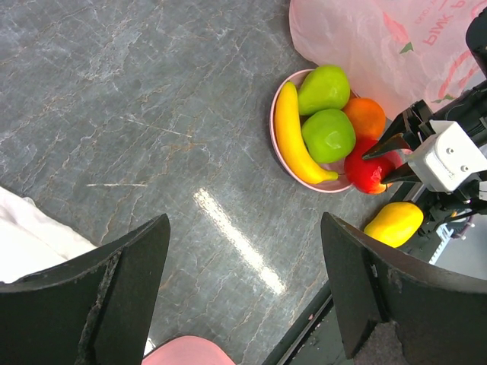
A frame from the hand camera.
Hit the pale-pink plastic bag at (401, 51) from its left side, as seen in the image: would it move toward the picture's middle?
no
A card covers exactly one half of the image, right or left. Which half must it be if the part of the white cloth at (36, 243) is hidden?
left
